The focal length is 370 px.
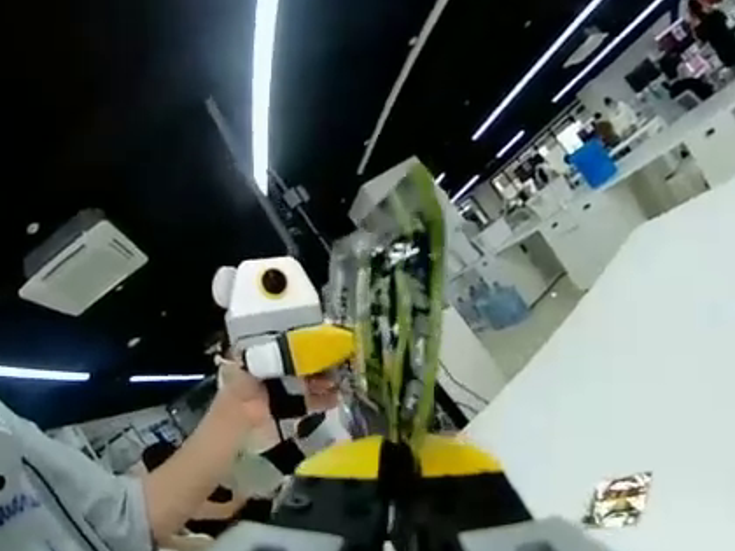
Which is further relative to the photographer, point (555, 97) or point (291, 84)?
point (555, 97)

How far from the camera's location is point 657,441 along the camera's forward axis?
263 millimetres

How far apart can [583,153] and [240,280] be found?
9.399ft

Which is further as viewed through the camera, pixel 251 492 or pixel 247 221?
pixel 247 221

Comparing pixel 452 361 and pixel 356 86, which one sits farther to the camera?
pixel 356 86

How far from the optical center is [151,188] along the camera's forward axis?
2382 mm

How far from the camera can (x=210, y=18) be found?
4.932ft

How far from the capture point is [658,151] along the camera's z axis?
1.682 metres

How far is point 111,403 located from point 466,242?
18.772 feet

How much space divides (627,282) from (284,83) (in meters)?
2.607

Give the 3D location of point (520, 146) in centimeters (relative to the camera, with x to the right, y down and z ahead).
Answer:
(225.0, -194.6, 491.0)

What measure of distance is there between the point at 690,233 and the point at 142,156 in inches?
110.32

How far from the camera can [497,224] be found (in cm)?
373.4

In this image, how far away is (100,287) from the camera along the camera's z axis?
2489mm

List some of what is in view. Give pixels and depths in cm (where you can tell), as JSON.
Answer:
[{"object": "gold sachet", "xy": [616, 499], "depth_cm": 24.2}, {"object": "pouch", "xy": [410, 266]}]

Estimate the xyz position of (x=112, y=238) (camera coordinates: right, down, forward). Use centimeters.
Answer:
(-184.0, -25.5, 217.8)

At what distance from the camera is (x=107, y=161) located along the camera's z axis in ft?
6.184

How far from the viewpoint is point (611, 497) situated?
0.821 feet
